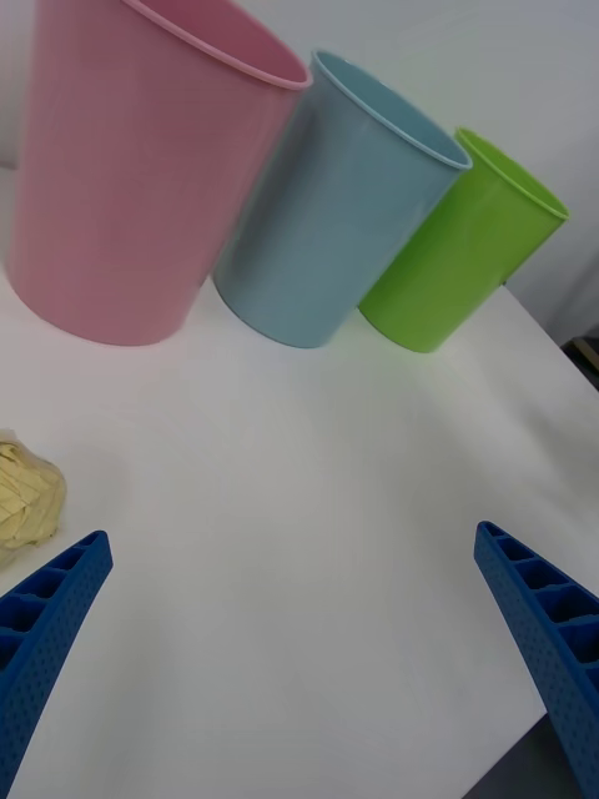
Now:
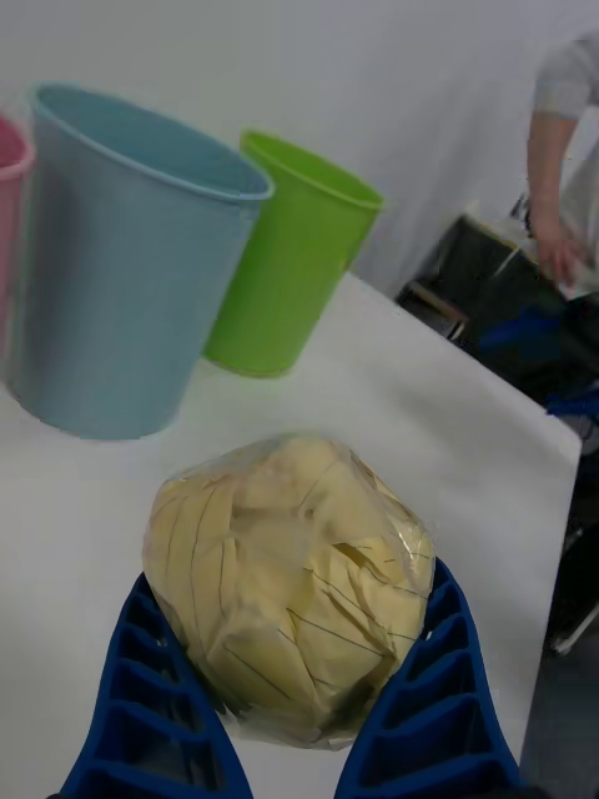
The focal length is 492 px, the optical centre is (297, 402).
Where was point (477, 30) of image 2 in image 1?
out of view
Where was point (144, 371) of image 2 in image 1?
[318, 287]
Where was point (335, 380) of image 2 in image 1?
[469, 374]
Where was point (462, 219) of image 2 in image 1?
out of view
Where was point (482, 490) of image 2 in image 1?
[582, 518]
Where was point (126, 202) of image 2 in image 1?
[355, 140]
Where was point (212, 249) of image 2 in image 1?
[407, 197]
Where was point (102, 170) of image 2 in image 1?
[347, 111]
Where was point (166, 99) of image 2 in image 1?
[401, 89]
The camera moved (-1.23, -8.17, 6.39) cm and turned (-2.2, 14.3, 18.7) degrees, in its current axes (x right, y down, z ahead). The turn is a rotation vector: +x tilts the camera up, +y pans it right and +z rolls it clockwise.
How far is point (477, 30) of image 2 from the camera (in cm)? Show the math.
In image 1: out of view, so can't triangulate
Depth ~ 91.3 cm
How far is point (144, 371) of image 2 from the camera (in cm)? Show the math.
In image 1: (318, 287)
Lens distortion: small
Corrected for the turn = (318, 287) rotated by (2.2, -14.3, -18.7) degrees = (152, 283)
Disparity in y = 283 - 371 = -88 px
Pixels from centre = 283 - 402 = -119 px
Depth = (focal length * move down - pixels from centre * move ahead) / disparity = (492 * (-8.17) - (-119) * 6.39) / (-88) = (-4019.64 - (-760.41)) / (-88) = -3259.23 / (-88) = 37.0 cm
